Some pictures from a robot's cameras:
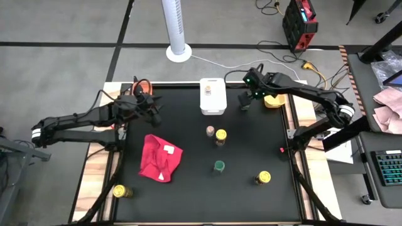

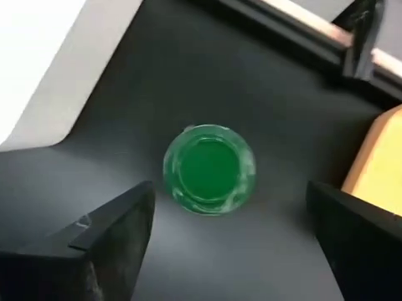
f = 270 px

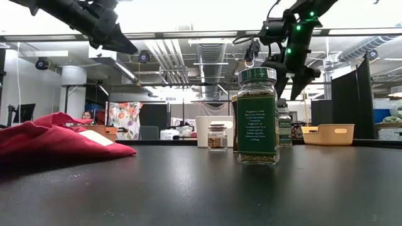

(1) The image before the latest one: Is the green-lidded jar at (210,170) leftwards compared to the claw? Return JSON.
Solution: {"value": true}
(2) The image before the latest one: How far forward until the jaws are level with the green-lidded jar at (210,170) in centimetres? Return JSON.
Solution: {"value_cm": 2.5}
